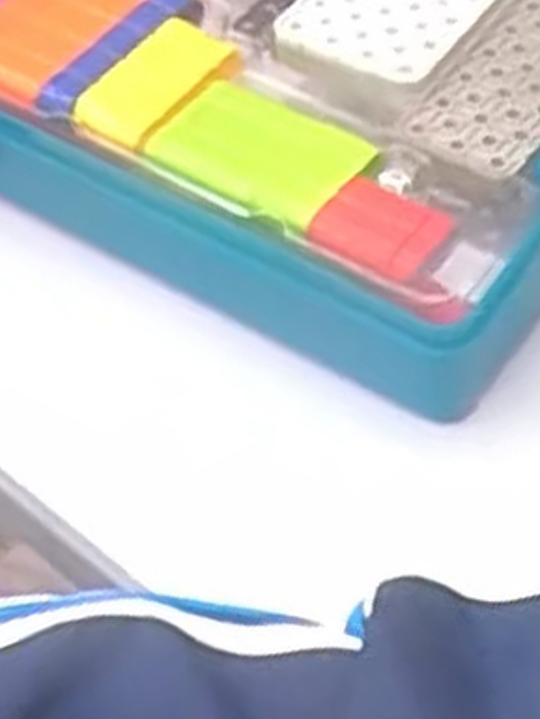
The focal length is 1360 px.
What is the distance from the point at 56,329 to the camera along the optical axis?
1.458 ft

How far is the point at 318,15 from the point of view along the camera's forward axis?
39.2 centimetres

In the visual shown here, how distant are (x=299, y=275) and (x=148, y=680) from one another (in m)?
0.124

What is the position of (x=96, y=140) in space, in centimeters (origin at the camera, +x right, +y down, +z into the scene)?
(-4.8, -6.0, 37.4)

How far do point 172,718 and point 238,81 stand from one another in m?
0.195

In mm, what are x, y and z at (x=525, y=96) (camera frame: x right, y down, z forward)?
(72, -74, 375)

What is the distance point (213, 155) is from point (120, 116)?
1.13 inches

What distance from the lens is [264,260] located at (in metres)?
0.354

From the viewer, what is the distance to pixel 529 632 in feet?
0.859

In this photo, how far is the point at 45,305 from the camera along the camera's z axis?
1.437 ft

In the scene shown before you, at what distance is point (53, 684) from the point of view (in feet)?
0.832

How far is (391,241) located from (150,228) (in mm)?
82

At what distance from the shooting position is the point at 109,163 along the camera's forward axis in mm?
377

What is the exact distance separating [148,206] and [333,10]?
8.1cm

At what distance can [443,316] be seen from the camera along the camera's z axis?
12.85 inches

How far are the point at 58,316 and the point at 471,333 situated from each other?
0.165 m

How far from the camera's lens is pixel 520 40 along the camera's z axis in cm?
38.7

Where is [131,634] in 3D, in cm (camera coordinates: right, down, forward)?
(-2.6, 5.2, 26.6)
